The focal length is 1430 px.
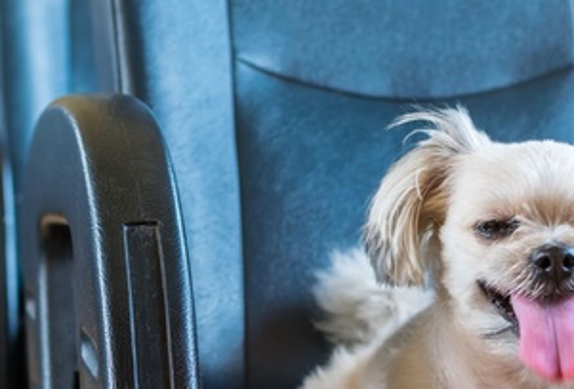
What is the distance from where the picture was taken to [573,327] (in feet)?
3.68

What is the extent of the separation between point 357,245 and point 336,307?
0.11 meters

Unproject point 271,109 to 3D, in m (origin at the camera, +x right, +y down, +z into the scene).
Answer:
(-0.02, -0.09, 1.49)

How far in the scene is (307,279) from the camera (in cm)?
146

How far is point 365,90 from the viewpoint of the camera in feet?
5.02

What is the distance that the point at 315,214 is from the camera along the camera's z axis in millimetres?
1489

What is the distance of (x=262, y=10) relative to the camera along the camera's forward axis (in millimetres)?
1512

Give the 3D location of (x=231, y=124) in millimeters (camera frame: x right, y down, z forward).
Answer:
(-56, -71, 1458)

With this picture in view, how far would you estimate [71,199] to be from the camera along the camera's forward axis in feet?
3.69

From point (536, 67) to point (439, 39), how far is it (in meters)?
0.11

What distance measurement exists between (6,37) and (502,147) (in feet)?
3.30

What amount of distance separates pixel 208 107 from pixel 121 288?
1.53 feet

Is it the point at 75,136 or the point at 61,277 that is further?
the point at 61,277

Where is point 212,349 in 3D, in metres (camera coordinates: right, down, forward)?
(-0.07, 0.15, 1.40)

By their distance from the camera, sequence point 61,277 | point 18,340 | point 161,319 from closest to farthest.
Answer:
point 161,319
point 61,277
point 18,340

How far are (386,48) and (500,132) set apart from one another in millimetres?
150

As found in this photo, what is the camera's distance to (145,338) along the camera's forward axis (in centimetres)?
100

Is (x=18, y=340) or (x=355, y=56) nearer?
(x=355, y=56)

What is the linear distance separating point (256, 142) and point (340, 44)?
0.15 meters

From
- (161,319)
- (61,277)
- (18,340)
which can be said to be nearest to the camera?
(161,319)

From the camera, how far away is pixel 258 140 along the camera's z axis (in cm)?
147

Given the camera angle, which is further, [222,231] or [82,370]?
[222,231]

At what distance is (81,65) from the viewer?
2075 millimetres
